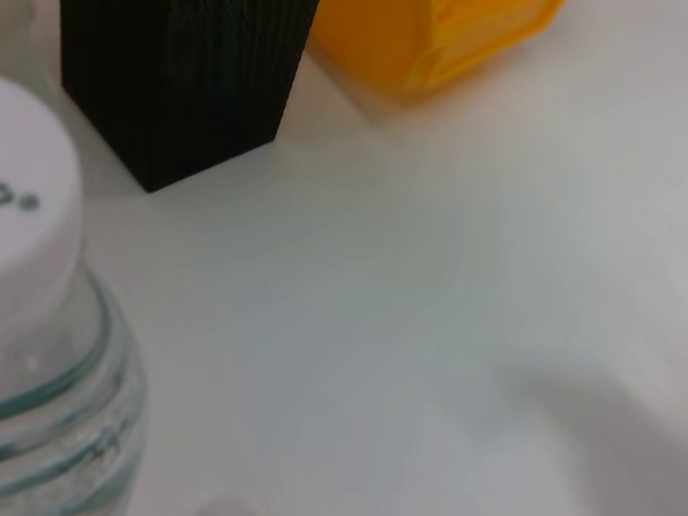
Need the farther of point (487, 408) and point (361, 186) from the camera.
Point (361, 186).
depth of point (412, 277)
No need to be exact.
32 centimeters.
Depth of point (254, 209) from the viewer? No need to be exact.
31 centimeters.
